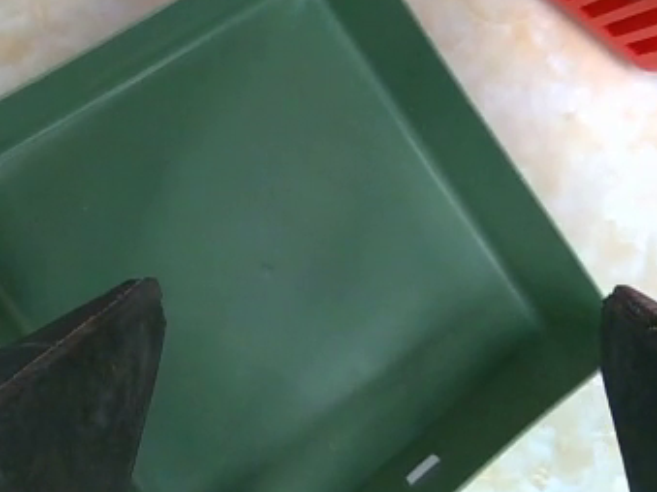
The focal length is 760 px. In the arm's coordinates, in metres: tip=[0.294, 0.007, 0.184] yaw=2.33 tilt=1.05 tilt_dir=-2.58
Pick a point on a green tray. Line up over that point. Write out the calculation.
Green tray: at (272, 150)
Spot straight below the gripper: (244, 314)
Offset right in the image ≈ 0.010 m
Offset up in the image ≈ 0.069 m
Image right, in the arm's axes = (cos(yaw), sin(yaw)) = (cos(2.33), sin(2.33)) = (-0.688, 0.725)
Image up, in the arm's axes = (-sin(yaw), cos(yaw)) = (-0.725, -0.688)
Move = offset right · image right + offset up · image up = 0.010 · (-0.688, 0.725) + 0.069 · (-0.725, -0.688) = (-0.057, -0.040) m
Goal = tip + move = (0.294, 0.007) + (-0.057, -0.040) = (0.237, -0.033) m
Distance to move = √((-0.057)² + (-0.040)²) = 0.070 m
Already lined up (within 0.02 m)? 0.070 ≥ 0.02, so no
